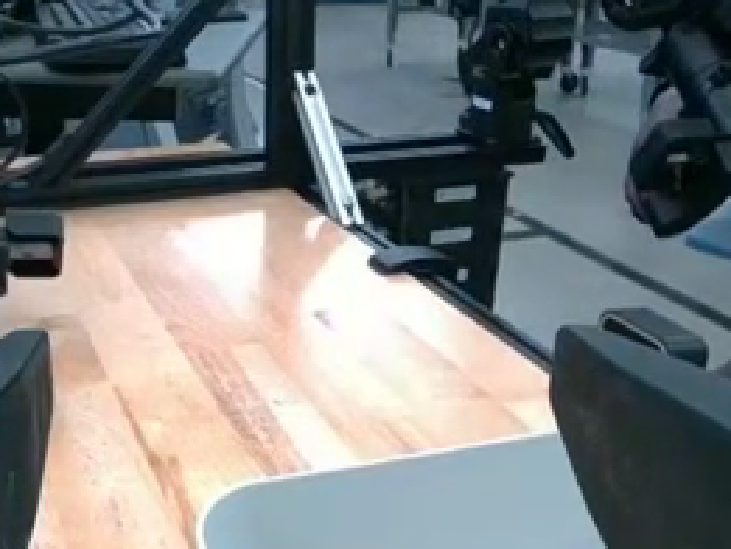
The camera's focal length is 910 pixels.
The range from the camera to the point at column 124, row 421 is 455 millimeters.
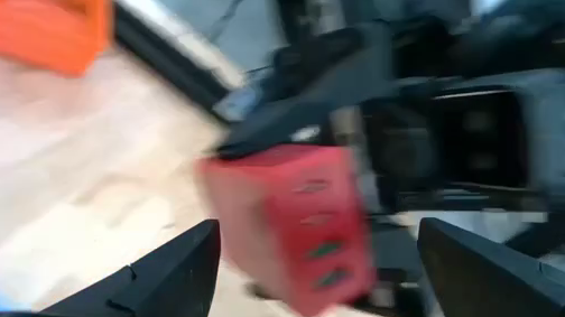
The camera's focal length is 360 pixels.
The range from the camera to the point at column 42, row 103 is 358 millimeters.
